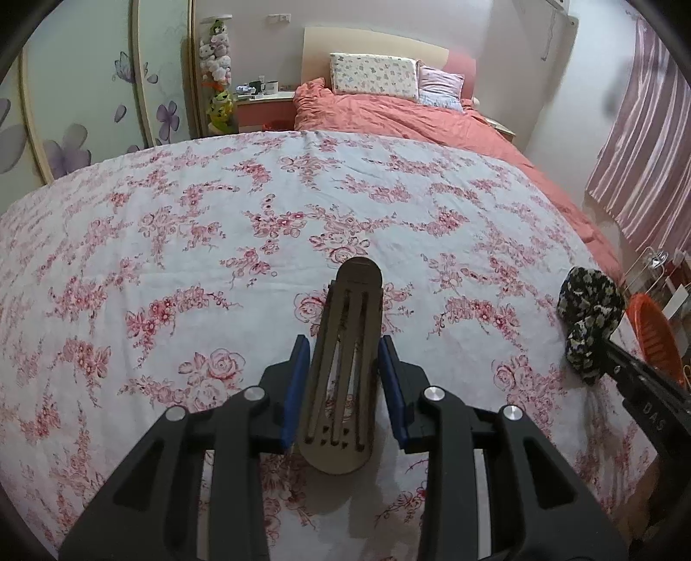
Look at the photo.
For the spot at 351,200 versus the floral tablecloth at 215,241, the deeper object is the spot at 351,200.
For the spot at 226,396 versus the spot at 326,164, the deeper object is the spot at 326,164.
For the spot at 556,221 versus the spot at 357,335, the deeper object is the spot at 556,221.
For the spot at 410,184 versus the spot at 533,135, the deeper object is the spot at 533,135.
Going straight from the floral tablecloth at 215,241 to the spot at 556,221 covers 15.3 inches.
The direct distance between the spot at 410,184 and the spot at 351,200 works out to 2.9 inches.
